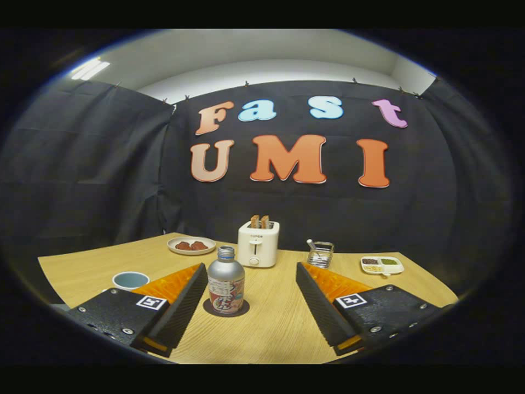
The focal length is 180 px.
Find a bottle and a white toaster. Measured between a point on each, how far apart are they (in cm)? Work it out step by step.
Bottle: pixel (225, 287), depth ≈ 26.7 cm
White toaster: pixel (258, 245), depth ≈ 55.5 cm
Offset across the image ≈ 7.1 cm
Depth offset = 55.5 - 26.7 = 28.8 cm
Straight-line distance = sqrt(offset across the image^2 + depth offset^2) = sqrt(7.1^2 + 28.8^2) = 29.7 cm
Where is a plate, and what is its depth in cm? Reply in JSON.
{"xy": [192, 252], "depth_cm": 64.9}
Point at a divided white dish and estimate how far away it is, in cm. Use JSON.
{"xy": [382, 265], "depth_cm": 47.5}
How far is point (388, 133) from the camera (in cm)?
62.0
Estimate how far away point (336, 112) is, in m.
0.722
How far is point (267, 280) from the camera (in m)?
0.479
